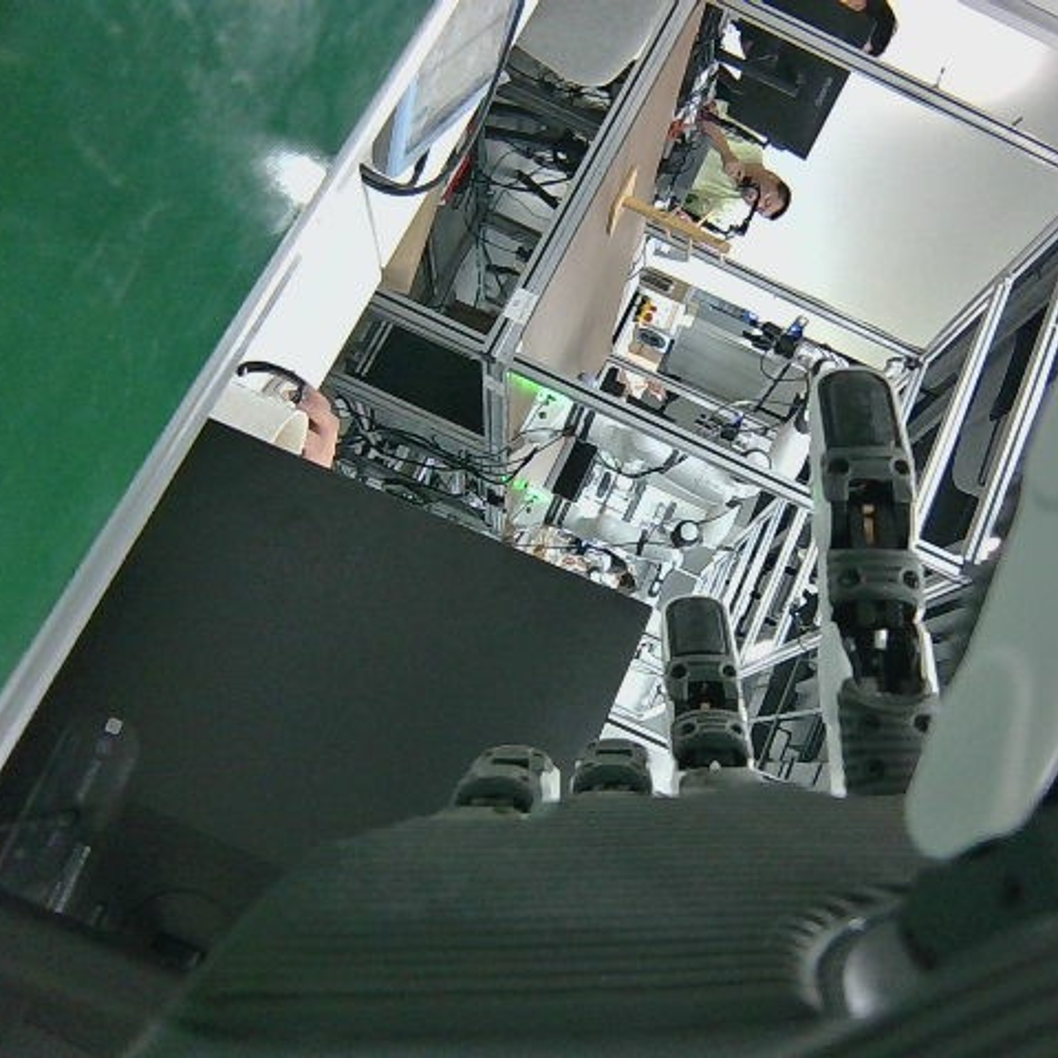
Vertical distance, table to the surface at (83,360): 0 millimetres
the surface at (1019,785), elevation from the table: 121 millimetres
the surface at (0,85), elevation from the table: 0 millimetres
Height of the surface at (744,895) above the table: 111 millimetres
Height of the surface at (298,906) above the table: 78 millimetres
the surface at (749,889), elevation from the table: 111 millimetres
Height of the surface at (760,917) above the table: 112 millimetres
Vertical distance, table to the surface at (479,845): 90 millimetres
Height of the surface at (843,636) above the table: 135 millimetres
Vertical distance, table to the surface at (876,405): 125 millimetres
